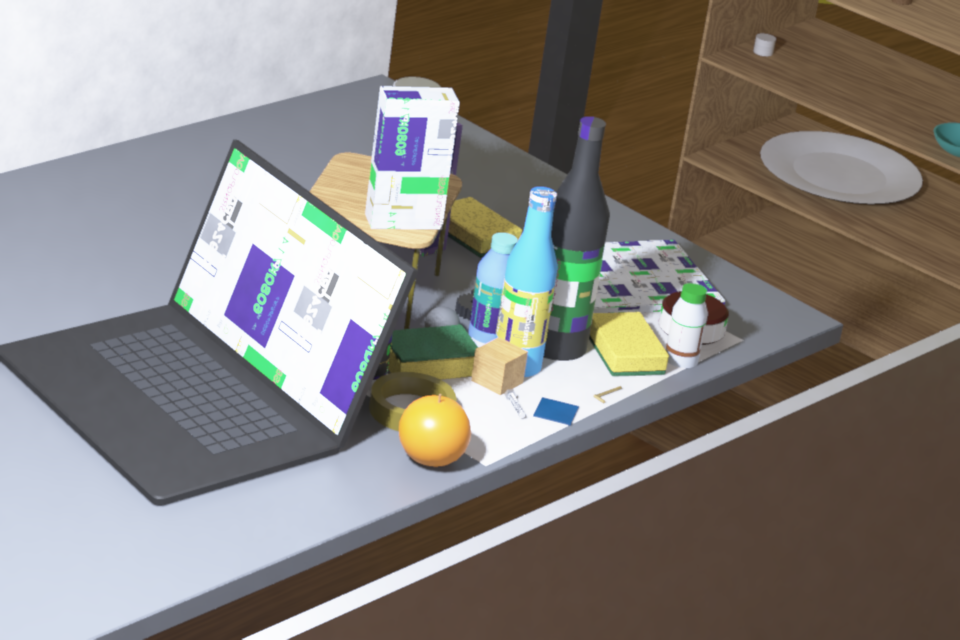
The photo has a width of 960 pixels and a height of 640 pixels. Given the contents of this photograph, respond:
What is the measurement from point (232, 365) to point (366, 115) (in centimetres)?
78.3

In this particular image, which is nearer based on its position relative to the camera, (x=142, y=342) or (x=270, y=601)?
(x=142, y=342)

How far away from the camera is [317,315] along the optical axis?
2.796 metres

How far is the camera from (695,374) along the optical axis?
3.023 m

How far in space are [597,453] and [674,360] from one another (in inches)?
47.31

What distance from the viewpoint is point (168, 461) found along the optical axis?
8.788ft

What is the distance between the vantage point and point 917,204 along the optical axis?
399.1cm

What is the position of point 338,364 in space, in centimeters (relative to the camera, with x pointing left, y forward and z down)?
(15.8, 276.4, 5.0)

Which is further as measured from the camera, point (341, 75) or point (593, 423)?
point (341, 75)

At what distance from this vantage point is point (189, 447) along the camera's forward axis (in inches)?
106.63

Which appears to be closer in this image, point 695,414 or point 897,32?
point 695,414

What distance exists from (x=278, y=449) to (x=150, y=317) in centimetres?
31.3

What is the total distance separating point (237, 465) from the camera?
105.88 inches

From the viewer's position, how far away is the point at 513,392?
290.5 cm

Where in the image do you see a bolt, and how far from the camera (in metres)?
(514,401), 2.890 metres

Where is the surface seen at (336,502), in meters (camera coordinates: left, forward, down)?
(0.155, 2.673, 0.197)

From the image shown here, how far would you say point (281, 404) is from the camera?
110.73 inches

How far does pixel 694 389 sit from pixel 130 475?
728 millimetres
